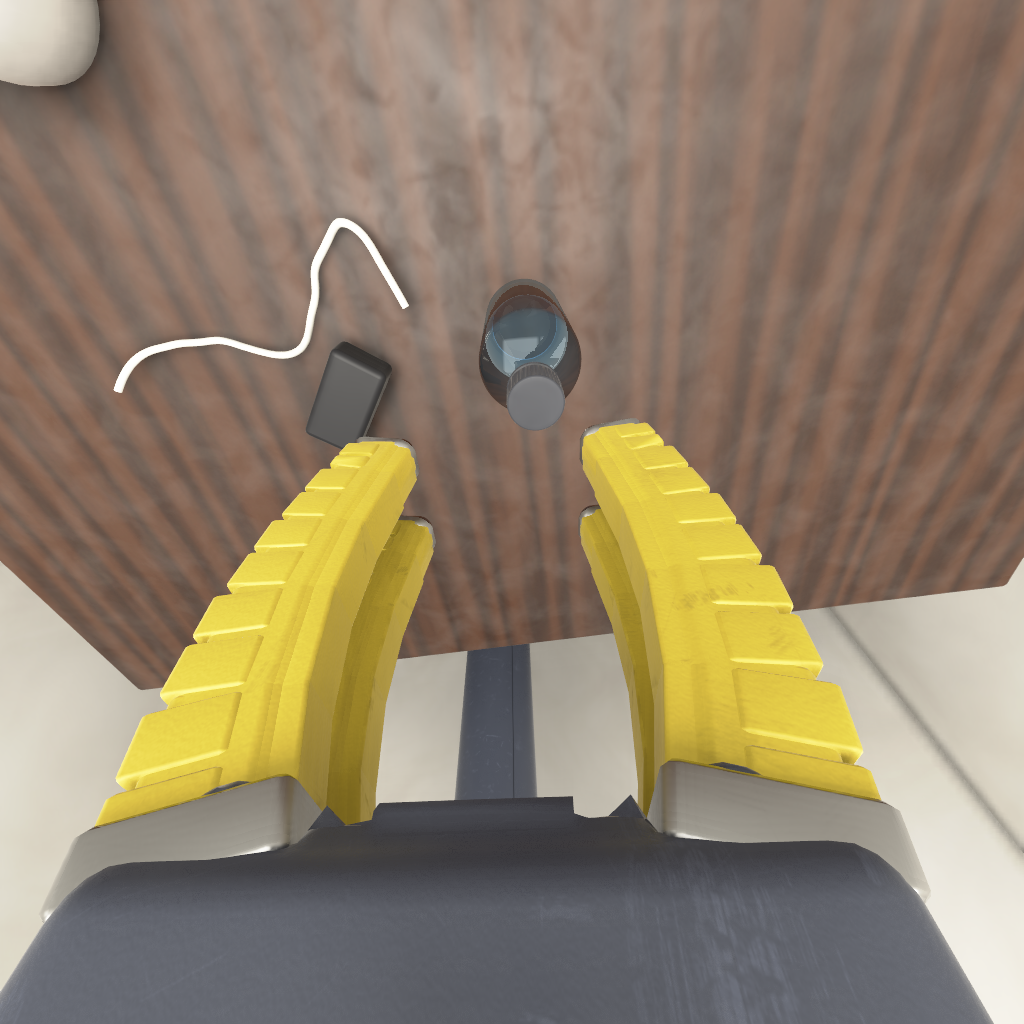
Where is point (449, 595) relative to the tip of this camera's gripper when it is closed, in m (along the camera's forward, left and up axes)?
(0.439, 0.078, -0.114)

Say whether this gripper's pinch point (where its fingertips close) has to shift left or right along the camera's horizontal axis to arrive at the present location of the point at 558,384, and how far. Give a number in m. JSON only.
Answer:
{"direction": "right", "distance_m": 0.027}

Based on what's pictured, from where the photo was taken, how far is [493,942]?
0.134ft

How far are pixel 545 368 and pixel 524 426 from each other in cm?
3.2

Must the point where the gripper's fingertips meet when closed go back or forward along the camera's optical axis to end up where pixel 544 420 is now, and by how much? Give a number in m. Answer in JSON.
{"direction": "forward", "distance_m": 0.088}

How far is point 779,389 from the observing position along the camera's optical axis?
43.4cm

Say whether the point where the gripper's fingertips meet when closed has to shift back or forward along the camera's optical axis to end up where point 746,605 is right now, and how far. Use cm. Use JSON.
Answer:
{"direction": "back", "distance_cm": 7.1}

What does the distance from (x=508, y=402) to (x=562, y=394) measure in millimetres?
28

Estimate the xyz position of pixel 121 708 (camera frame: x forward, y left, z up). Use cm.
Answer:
(145.3, 126.3, -63.6)

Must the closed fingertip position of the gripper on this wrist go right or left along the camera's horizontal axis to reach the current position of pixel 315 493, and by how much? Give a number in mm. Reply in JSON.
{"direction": "left", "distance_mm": 46}

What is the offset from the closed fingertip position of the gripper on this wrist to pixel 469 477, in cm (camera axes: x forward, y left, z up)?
(33.9, 4.3, 3.3)

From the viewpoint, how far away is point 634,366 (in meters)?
0.420

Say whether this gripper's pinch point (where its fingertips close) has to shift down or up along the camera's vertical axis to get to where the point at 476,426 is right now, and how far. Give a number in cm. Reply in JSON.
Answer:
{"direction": "up", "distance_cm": 8.1}

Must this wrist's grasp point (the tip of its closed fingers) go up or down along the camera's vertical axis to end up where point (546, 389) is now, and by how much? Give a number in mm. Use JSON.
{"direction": "up", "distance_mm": 57}

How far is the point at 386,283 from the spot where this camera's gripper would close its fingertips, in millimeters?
315

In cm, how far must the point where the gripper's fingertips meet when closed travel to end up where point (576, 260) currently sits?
30.6

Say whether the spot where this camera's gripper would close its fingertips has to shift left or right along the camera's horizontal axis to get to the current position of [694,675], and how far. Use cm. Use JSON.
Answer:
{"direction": "right", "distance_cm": 3.0}

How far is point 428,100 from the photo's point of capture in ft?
1.028

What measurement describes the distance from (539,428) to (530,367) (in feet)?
0.103

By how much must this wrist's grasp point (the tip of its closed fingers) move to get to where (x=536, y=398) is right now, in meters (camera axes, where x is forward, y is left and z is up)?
(0.081, -0.016, 0.053)
